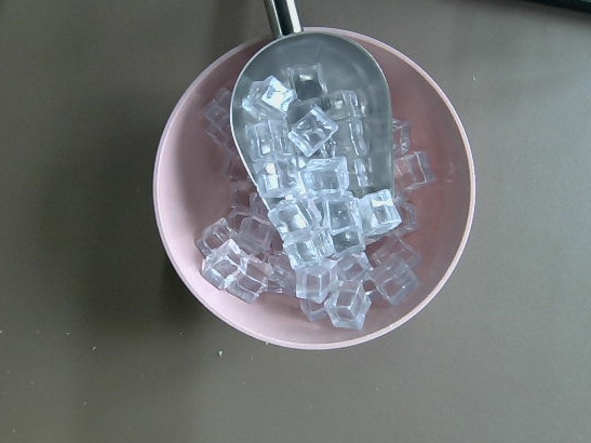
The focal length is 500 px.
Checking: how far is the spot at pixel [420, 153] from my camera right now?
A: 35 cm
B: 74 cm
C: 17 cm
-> A
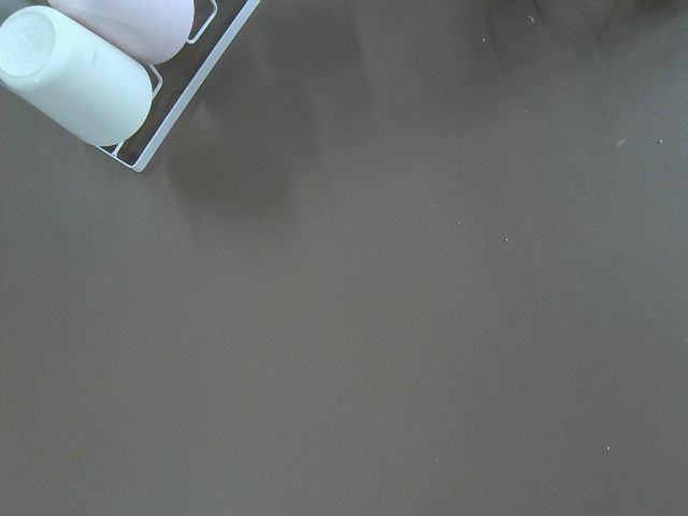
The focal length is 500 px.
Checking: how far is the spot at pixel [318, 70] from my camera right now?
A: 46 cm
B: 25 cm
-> A
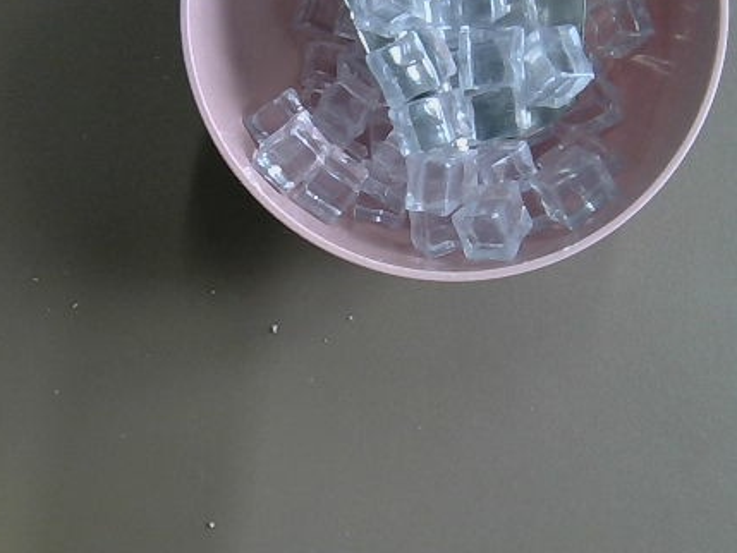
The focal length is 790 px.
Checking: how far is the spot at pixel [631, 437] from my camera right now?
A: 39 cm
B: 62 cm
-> A
